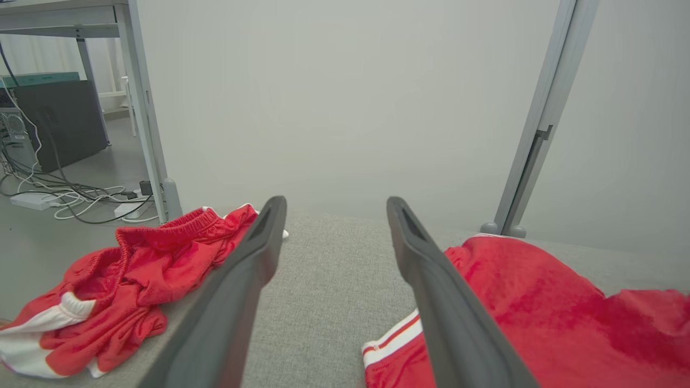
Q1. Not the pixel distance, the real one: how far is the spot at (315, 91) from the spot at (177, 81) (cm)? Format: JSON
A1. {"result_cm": 38.6}

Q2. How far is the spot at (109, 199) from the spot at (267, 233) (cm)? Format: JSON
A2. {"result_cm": 152.3}

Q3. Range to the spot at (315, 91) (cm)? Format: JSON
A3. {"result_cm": 64.4}

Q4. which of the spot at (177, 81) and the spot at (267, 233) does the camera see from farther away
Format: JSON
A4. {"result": "spot at (177, 81)"}

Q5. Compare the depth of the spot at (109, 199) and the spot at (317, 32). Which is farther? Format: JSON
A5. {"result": "spot at (109, 199)"}

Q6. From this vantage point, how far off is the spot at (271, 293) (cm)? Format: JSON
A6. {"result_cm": 27.3}

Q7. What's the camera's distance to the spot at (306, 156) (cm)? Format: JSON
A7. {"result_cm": 71.6}

